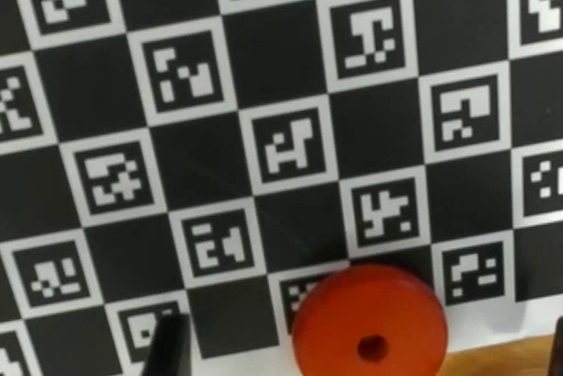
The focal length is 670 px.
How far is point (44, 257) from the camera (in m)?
0.16
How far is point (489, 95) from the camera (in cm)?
14.9
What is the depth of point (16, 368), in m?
0.17
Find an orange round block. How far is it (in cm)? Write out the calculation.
Position in the image: (372, 325)
Endpoints: (298, 365), (442, 308)
Apparent size = √((442 - 298)² + (365 - 308)²) = 155 px
True size ≈ 3.6 cm
Distance = focal length · true size / apparent size = 670 · 3.6 / 155 = 15.6 cm
